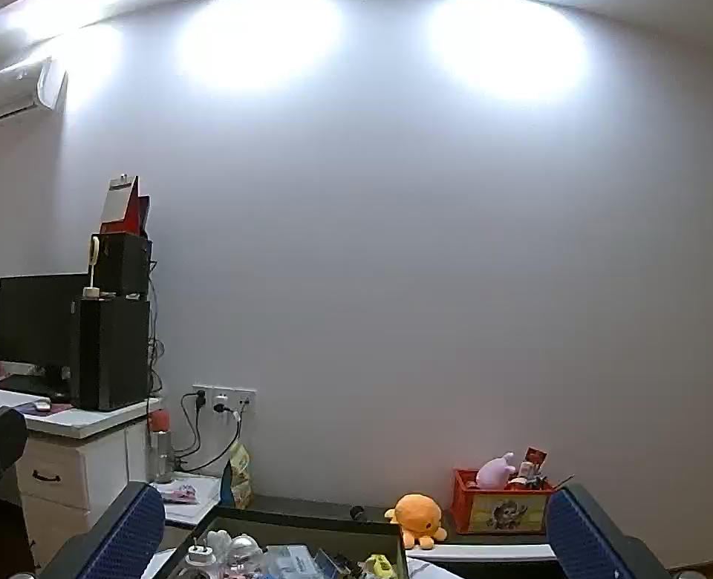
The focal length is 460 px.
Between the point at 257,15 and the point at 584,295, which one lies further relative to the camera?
the point at 257,15

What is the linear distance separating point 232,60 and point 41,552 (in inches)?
76.01

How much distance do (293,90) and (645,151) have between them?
141.8 centimetres

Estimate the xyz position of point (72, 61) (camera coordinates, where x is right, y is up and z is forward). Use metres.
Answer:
(-1.387, 1.206, 1.762)

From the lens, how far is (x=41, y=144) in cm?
172.0

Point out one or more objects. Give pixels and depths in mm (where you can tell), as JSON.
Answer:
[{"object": "yellow-green toy", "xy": [382, 568]}, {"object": "clear globe", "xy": [243, 548]}, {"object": "orange plush", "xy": [421, 518], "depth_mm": 1190}, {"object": "red toy box", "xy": [499, 503], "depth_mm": 1255}, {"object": "low black bench", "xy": [480, 548], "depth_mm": 1145}]

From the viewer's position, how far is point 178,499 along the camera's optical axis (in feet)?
4.04

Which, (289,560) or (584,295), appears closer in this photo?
(289,560)

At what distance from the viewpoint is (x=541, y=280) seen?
1527 mm

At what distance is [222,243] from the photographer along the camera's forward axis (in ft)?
5.22

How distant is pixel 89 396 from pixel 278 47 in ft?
4.86

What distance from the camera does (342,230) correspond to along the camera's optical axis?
157.4 cm

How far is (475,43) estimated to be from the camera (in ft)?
5.35

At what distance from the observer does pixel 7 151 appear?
1.74 m

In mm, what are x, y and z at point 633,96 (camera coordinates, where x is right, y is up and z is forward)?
(1170, 877, 1579)

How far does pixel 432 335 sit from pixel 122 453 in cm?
109.2

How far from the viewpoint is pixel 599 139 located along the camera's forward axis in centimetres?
156.8

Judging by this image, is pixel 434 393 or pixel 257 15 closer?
pixel 434 393
